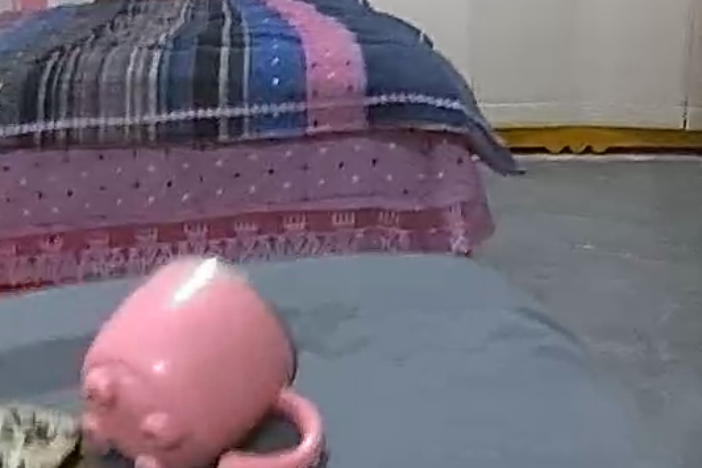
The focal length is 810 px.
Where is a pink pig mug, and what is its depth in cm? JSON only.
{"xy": [186, 371], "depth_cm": 30.7}
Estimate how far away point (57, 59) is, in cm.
117.7
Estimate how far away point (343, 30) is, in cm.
132.9
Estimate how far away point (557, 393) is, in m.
0.378
